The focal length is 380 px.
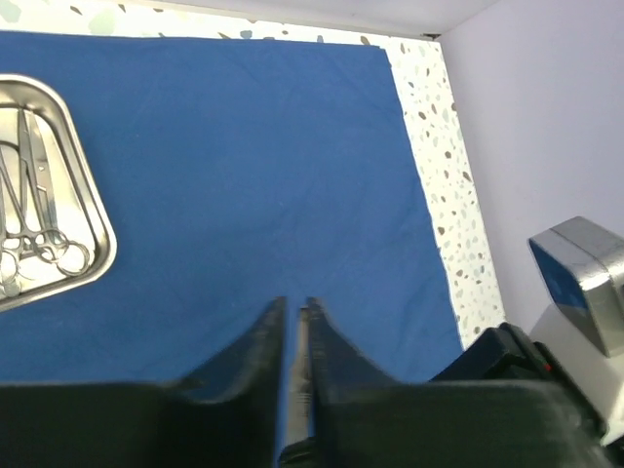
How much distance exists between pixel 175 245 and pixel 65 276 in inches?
3.75

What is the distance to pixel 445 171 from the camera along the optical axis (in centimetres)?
68.9

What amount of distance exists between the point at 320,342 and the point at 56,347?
302 millimetres

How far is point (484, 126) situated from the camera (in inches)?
29.11

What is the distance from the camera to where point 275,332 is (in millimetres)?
103

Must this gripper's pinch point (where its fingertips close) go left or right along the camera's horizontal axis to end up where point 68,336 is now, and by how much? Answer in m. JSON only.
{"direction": "left", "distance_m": 0.197}

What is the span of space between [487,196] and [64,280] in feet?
2.36

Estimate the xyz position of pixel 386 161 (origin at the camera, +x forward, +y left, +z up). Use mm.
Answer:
(578, -104, 115)

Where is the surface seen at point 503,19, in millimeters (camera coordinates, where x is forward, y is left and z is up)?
(668, -329, 388)

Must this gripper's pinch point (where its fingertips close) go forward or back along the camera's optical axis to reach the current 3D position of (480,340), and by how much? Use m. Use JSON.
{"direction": "forward", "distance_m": 0.021}

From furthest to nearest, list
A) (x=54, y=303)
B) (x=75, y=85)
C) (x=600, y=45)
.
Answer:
1. (x=600, y=45)
2. (x=75, y=85)
3. (x=54, y=303)

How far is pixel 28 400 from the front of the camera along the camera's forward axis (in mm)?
32

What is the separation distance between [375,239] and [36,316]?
0.40 m

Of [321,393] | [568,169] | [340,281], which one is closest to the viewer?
[321,393]

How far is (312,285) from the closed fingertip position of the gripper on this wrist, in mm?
322

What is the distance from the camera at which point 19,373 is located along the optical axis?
0.943ft

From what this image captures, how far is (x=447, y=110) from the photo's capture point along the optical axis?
716 millimetres

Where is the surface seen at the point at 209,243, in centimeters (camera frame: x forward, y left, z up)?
(39.3, 11.3, -0.6)

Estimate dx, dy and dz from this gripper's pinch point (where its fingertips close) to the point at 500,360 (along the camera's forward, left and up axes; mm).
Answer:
(5, -82, -25)

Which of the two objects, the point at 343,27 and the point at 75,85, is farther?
the point at 343,27

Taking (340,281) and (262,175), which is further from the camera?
(340,281)

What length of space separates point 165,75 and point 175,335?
0.854 feet

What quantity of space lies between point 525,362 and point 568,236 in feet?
0.17

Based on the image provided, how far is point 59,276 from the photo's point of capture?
30.9 centimetres

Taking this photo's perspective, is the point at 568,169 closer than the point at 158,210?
No

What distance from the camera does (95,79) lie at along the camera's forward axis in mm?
343

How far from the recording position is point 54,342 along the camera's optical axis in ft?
0.99
